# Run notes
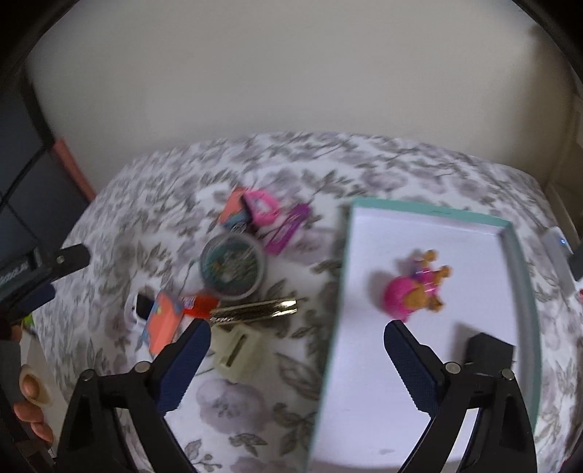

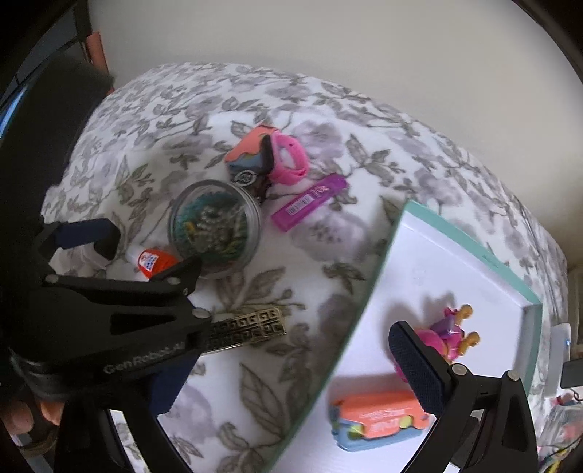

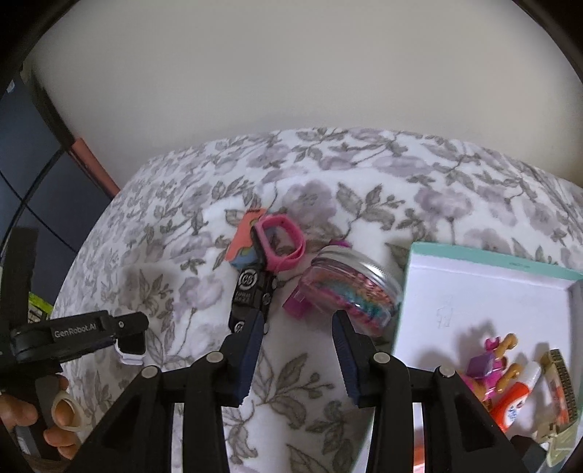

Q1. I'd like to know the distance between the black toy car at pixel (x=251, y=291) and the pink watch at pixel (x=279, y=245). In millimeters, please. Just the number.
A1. 68

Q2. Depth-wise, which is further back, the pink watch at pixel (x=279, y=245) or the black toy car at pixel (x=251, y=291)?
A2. pink watch

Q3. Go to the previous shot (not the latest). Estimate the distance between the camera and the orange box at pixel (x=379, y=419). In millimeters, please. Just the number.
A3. 110

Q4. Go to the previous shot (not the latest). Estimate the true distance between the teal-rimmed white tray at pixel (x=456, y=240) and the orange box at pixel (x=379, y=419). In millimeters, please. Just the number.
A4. 168

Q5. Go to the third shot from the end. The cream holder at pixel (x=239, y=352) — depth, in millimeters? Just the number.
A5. 176

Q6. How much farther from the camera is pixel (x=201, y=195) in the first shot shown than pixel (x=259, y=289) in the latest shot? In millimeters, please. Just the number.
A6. 169

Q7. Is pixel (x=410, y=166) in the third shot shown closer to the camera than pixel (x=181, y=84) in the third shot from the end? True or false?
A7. true

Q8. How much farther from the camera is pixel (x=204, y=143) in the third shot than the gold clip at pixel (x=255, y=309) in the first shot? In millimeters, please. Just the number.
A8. 287

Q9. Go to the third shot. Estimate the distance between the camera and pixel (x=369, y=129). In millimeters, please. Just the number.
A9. 309

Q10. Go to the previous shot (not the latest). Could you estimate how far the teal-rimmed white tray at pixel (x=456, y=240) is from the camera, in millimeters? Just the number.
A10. 174

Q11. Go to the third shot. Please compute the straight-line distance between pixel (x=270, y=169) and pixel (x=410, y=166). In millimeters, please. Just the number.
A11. 201

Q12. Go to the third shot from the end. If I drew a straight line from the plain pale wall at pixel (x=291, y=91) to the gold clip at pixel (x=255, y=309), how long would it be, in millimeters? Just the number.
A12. 432

